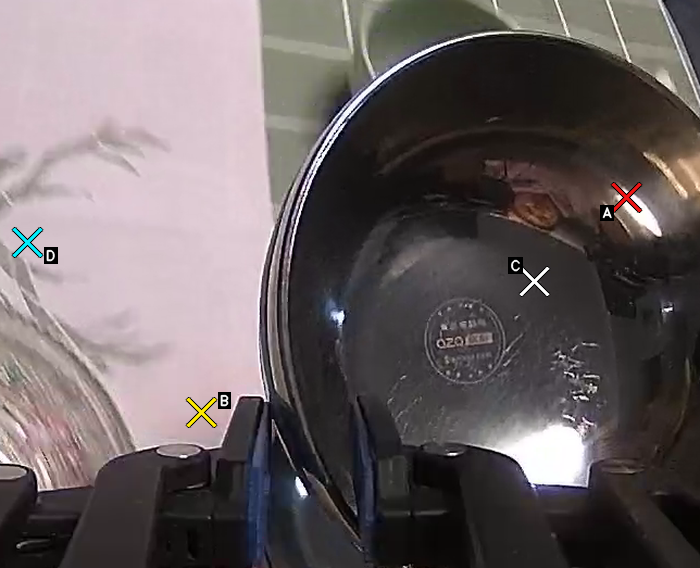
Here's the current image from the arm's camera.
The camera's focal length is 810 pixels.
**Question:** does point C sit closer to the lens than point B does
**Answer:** yes

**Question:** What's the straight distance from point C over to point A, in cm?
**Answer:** 3.1 centimeters

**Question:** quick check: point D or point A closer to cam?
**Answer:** point A

